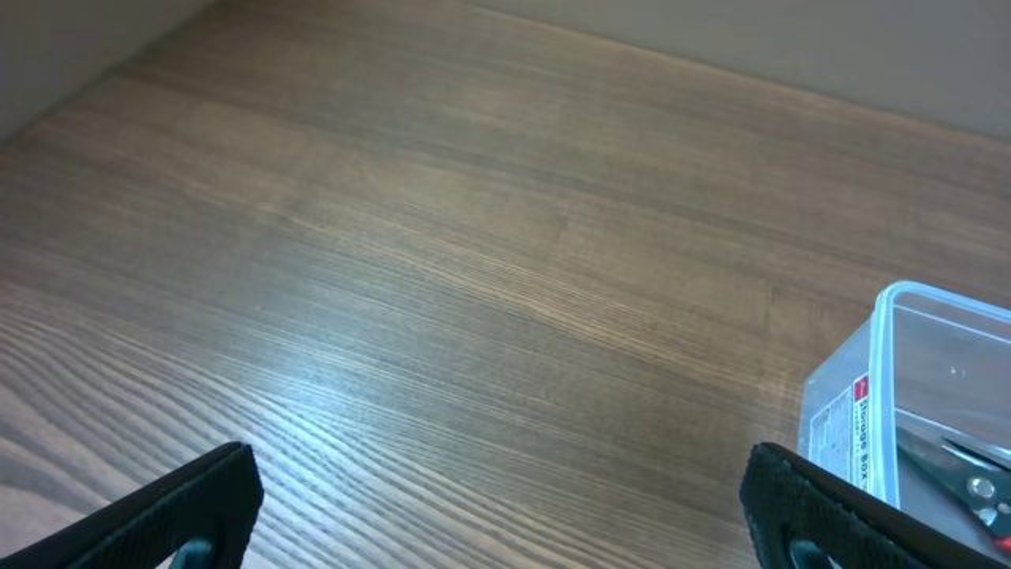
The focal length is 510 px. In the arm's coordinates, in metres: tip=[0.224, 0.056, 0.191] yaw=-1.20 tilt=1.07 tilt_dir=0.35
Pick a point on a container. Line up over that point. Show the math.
Container: pixel (913, 376)
Where the gripper would land: below the image
Gap right in the image ≈ 0.265 m
Gap up in the image ≈ 0.113 m
Image right, in the arm's axes = (cos(yaw), sin(yaw)) = (cos(-1.20), sin(-1.20)) = (0.362, -0.932)
Image up, in the arm's axes = (-sin(yaw), cos(yaw)) = (0.932, 0.362)
Move = gap right · image right + gap up · image up = 0.265 · (0.362, -0.932) + 0.113 · (0.932, 0.362) = (0.201, -0.206) m
Target = tip + move = (0.224, 0.056) + (0.201, -0.206) = (0.425, -0.150) m
Distance to move = √(0.201² + (-0.206)²) = 0.288 m
Lined up to begin with (within 0.02 m)? 0.288 ≥ 0.02, so no
